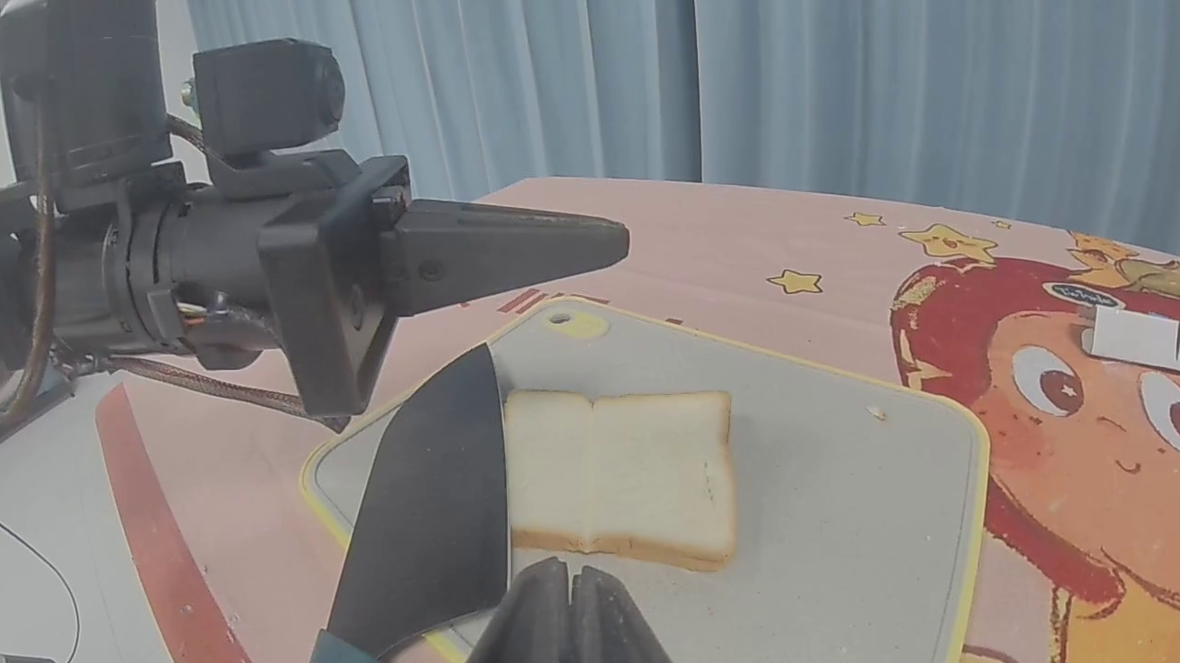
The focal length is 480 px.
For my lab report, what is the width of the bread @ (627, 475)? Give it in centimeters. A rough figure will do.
around 8 cm
